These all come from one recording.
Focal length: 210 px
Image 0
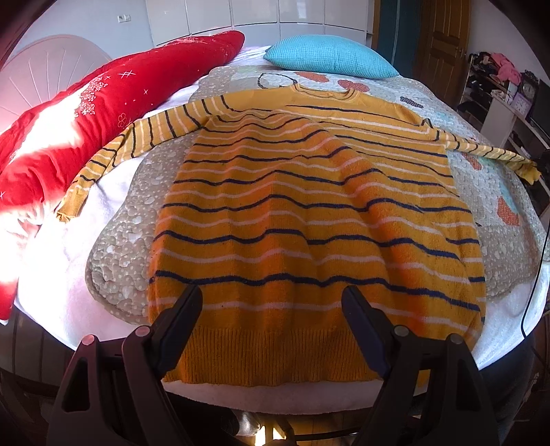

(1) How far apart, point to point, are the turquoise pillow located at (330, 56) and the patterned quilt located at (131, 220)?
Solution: Approx. 0.66 metres.
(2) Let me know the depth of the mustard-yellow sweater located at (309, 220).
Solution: Approx. 0.19 metres.
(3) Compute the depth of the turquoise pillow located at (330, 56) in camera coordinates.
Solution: Approx. 0.46 metres.
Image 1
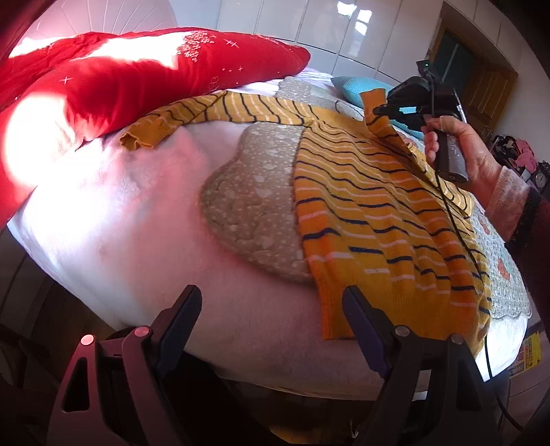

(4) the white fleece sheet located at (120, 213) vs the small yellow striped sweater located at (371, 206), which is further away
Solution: The small yellow striped sweater.
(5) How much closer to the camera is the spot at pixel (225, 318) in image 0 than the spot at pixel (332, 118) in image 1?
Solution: 0.32 metres.
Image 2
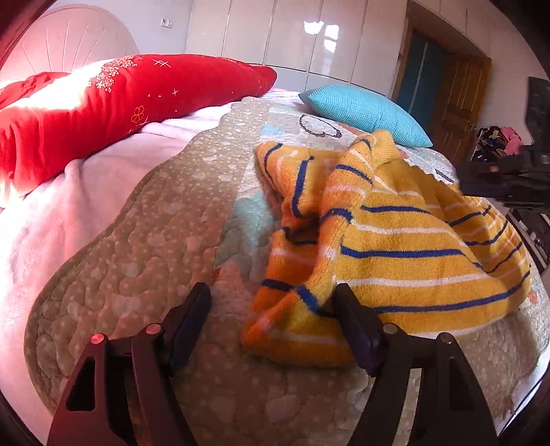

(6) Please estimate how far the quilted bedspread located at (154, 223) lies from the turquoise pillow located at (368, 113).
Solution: Approx. 0.61 metres.
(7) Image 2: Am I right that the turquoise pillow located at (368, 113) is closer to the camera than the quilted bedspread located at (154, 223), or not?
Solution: No.
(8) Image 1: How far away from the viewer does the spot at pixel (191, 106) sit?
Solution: Approx. 0.30 metres.
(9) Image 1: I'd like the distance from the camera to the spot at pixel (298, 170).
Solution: Approx. 0.24 metres.
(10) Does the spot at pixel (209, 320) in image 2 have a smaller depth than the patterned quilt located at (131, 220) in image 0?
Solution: Yes.
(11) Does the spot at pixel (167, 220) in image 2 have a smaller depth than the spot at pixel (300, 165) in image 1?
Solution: Yes.
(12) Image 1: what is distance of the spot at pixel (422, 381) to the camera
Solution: Approx. 0.13 metres.
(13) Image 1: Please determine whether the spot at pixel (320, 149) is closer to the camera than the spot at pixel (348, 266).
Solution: No.
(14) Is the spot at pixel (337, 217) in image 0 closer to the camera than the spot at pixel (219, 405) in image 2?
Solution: No.
